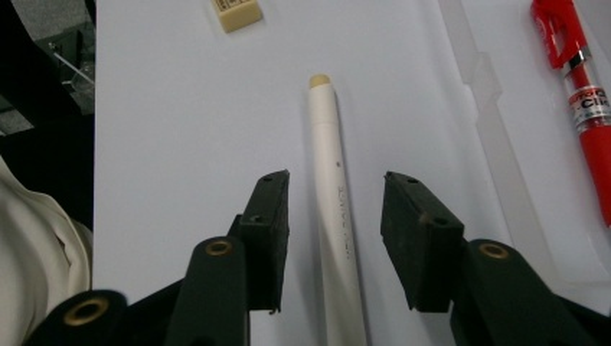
Measured from the camera, point <506, 61> is 154 millimeters away.
Measured from the camera, the white pen at <332, 157> is 130 millimeters away.
Measured from the camera, point <283, 310> is 118 millimeters away.
Measured from the camera, point <372, 300> is 116 millimeters away.
Measured from the camera, point <484, 175> is 131 millimeters away.
Measured from the camera, point <505, 42> is 159 millimeters away.
